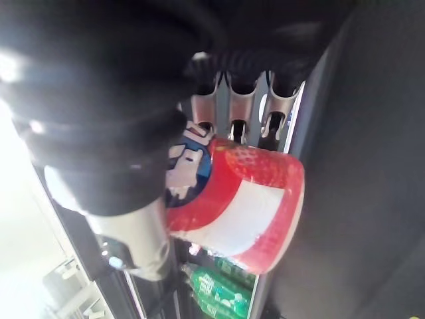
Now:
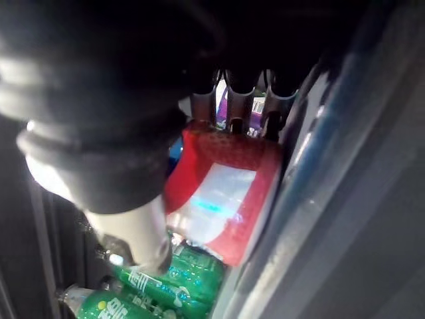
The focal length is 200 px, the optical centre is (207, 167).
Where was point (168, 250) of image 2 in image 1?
on the gripper
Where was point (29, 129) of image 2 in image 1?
on the gripper
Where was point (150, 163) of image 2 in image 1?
on the gripper
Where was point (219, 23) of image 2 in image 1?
on the gripper
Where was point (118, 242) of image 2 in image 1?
on the gripper
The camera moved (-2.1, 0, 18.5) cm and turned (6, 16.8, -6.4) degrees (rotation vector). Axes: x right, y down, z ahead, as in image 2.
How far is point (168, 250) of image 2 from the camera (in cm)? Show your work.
Match in image 1: it moves with the camera, so can't triangulate
Depth ≈ 9.6 cm
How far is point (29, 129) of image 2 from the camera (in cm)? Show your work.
Match in image 1: it moves with the camera, so can't triangulate
Depth ≈ 5.4 cm
